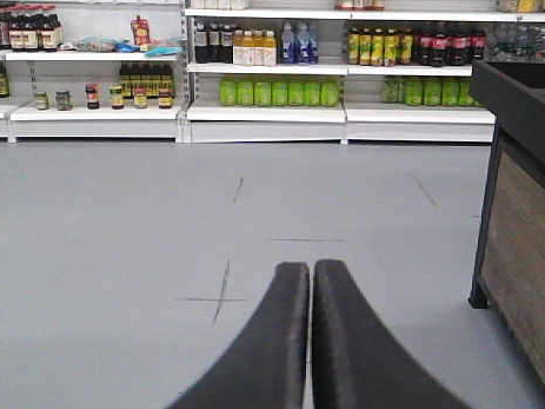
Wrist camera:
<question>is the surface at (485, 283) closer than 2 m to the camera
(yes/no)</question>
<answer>yes</answer>
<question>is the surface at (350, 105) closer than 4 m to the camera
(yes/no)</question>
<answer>yes</answer>
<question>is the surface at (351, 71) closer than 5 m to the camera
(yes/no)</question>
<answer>yes</answer>
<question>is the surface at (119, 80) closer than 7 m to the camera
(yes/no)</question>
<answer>yes</answer>
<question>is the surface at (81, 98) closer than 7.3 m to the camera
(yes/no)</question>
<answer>yes</answer>
